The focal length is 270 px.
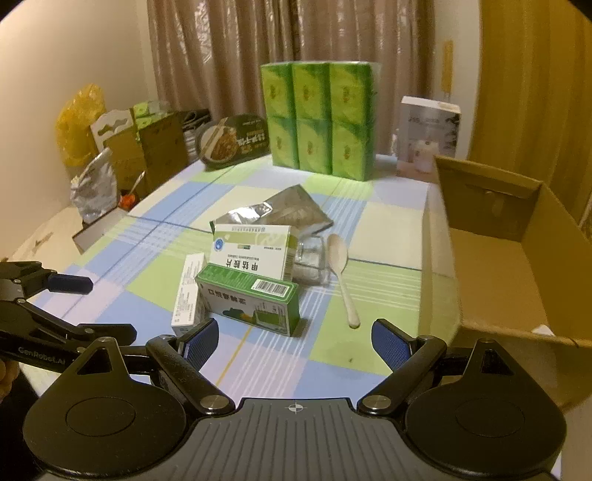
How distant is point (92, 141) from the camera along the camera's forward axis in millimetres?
1129

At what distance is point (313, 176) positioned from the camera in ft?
2.022

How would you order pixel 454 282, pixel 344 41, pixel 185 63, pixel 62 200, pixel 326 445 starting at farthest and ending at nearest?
1. pixel 185 63
2. pixel 62 200
3. pixel 344 41
4. pixel 454 282
5. pixel 326 445

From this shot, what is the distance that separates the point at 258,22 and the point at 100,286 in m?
1.550

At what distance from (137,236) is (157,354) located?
48.5cm

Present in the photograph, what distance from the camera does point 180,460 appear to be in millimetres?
37

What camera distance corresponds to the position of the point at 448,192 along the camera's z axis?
0.397 meters

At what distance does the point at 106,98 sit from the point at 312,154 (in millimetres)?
1707

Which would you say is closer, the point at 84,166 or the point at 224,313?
the point at 224,313

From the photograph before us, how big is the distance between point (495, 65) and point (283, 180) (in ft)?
2.095

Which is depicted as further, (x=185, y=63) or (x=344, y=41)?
(x=185, y=63)

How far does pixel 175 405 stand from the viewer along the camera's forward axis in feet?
0.169

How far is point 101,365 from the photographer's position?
6.5 centimetres

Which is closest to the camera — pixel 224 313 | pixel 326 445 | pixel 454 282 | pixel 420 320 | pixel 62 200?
pixel 326 445

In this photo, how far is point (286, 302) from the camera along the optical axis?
26.5cm

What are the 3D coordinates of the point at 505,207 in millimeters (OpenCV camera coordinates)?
(355, -81, 362)

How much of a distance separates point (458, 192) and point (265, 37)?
1.456 metres

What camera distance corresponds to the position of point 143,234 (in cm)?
47.8

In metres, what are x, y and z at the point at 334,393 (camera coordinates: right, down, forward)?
(0.038, 0.132, 0.241)

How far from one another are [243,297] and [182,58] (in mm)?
1915

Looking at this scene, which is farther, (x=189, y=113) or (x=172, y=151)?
(x=189, y=113)

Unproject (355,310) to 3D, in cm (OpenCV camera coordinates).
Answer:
(7.1, 6.3, 31.4)

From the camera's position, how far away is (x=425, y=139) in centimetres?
51.6
